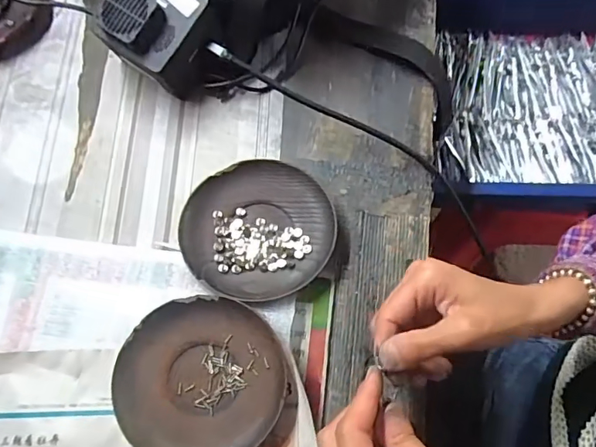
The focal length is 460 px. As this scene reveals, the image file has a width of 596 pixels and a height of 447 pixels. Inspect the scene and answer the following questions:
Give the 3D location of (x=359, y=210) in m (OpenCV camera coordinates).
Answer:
(0.052, -0.008, 0.380)

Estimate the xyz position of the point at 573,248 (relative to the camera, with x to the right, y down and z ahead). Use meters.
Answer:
(0.217, 0.021, 0.350)

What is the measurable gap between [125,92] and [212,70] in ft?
0.261

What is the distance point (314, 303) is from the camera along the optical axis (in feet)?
1.151

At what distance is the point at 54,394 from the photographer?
32.2cm

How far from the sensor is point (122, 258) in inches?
14.44

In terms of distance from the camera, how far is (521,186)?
477 millimetres

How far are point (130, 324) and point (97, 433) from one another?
3.09 inches

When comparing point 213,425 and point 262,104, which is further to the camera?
point 262,104

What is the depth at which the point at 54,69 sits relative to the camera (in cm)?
44.6

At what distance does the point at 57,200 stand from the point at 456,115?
421 mm

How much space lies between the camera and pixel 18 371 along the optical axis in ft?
1.072

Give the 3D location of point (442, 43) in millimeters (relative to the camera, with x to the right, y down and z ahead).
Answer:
(178, -213, 584)

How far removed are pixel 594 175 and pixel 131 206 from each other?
494mm

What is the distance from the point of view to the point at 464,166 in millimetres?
519

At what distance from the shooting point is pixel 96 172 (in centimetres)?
40.2

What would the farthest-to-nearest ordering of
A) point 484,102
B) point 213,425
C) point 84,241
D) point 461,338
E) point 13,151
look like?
point 484,102 > point 13,151 > point 84,241 > point 213,425 > point 461,338

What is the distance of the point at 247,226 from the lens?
36.9 cm

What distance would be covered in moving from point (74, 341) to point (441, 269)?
0.884 ft

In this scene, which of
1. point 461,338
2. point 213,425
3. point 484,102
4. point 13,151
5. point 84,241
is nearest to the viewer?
point 461,338

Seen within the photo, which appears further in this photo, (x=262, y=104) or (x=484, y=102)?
(x=484, y=102)

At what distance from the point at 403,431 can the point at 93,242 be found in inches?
10.74

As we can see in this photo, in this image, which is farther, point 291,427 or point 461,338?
point 291,427
